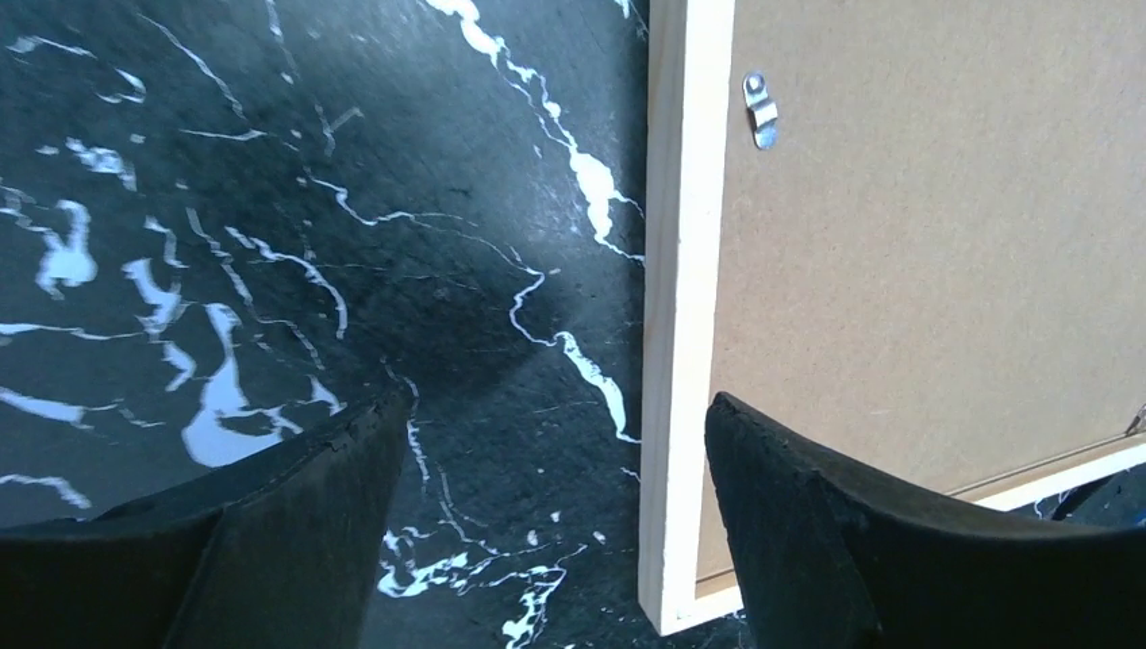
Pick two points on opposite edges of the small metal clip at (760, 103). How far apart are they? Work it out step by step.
Actual size ≈ 2.2 cm
Opposite edges: (753, 72), (771, 145)
Size in pixels = √((771 − 753)² + (145 − 72)²) = 75 px
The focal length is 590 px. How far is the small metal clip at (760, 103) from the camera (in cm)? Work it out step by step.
Distance = focal length × actual size ÷ size in pixels = 590 × 2.2 ÷ 75 = 17.3 cm
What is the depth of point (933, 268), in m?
0.225
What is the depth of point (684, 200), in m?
0.167
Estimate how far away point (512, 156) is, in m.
0.166
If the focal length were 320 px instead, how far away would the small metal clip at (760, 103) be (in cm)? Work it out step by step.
Distance = focal length × actual size ÷ size in pixels = 320 × 2.2 ÷ 75 = 9.4 cm
